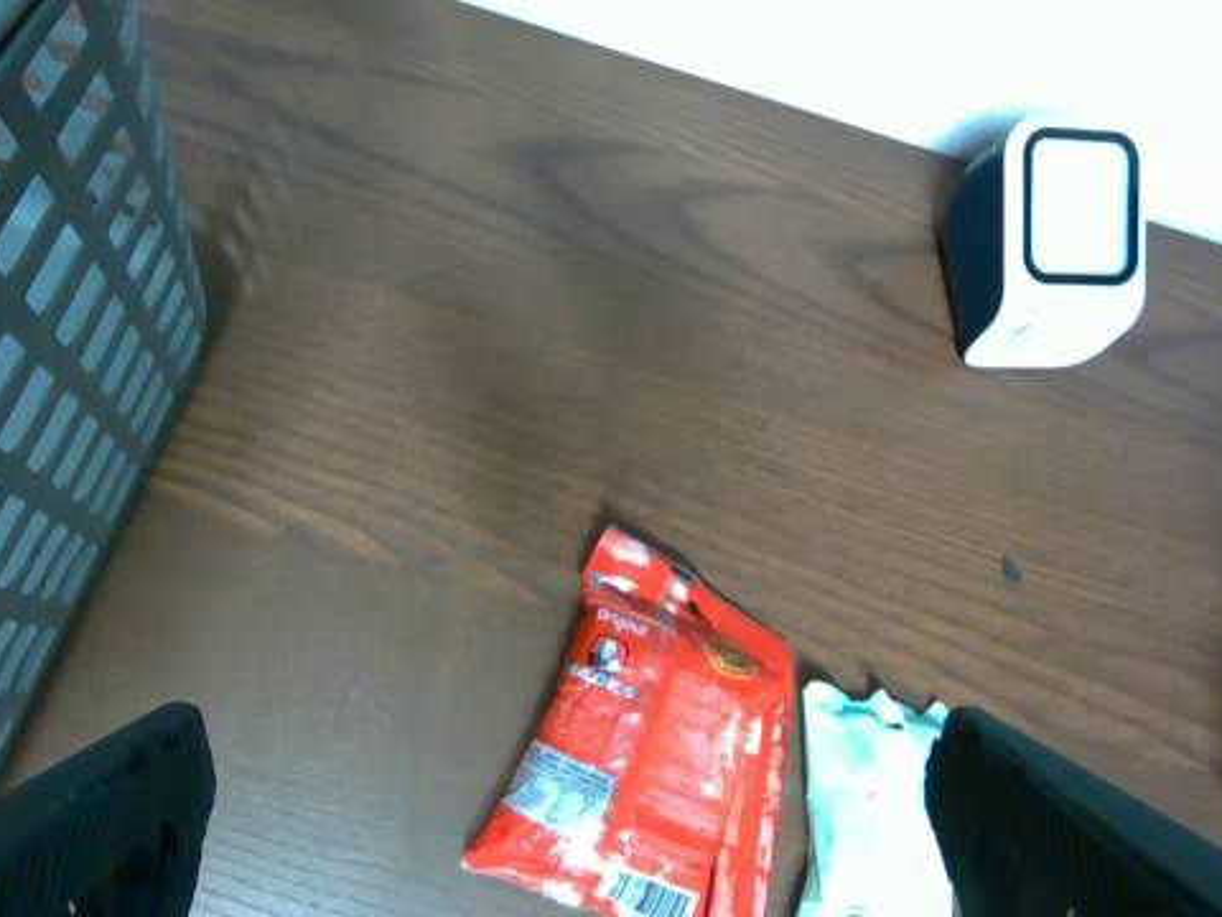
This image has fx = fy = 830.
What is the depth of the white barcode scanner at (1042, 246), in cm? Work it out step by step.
True span ≈ 14.1 cm
Opposite edges: (1042, 118), (1042, 368)
Span in the image = 368 - 118 = 250 px
Depth = focal length * true span / span in the image = 830 * 14.1 / 250 = 46.8 cm
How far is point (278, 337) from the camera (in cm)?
43.8
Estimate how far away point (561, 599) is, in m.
0.420
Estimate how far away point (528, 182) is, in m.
0.491
